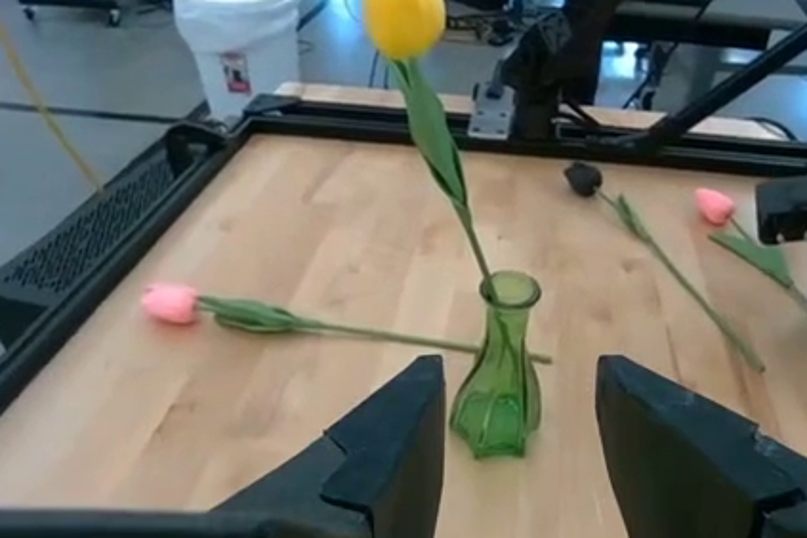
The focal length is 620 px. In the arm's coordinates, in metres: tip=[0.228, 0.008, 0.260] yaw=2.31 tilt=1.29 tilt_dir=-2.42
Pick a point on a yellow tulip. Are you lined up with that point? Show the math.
Yellow tulip: at (405, 2)
Spot straight below the gripper: below the picture
Offset right in the picture ~ -0.035 m
Offset up in the picture ~ 0.177 m
Picture right, in the arm's axes = (cos(yaw), sin(yaw)) = (cos(2.31), sin(2.31)) = (-0.674, 0.739)
Picture up, in the arm's axes = (-sin(yaw), cos(yaw)) = (-0.739, -0.674)
Move = offset right * picture right + offset up * picture up = -0.035 * (-0.674, 0.739) + 0.177 * (-0.739, -0.674) = (-0.107, -0.145) m
Target = tip + move = (0.228, 0.008) + (-0.107, -0.145) = (0.121, -0.137) m
Length of the move = sqrt((-0.107)**2 + (-0.145)**2) = 0.180 m
Lined up (within 0.02 m)? 0.180 >= 0.02, so no
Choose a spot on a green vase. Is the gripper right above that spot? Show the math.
Green vase: at (496, 403)
Spot straight below the gripper: below the picture
Offset right in the picture ~ 0.019 m
Offset up in the picture ~ 0.213 m
Picture right, in the arm's axes = (cos(yaw), sin(yaw)) = (cos(2.31), sin(2.31)) = (-0.674, 0.739)
Picture up, in the arm's axes = (-sin(yaw), cos(yaw)) = (-0.739, -0.674)
Move = offset right * picture right + offset up * picture up = 0.019 * (-0.674, 0.739) + 0.213 * (-0.739, -0.674) = (-0.170, -0.130) m
Target = tip + move = (0.228, 0.008) + (-0.170, -0.130) = (0.058, -0.122) m
Length of the move = sqrt((-0.170)**2 + (-0.130)**2) = 0.214 m
Lined up (within 0.02 m)? 0.214 >= 0.02, so no
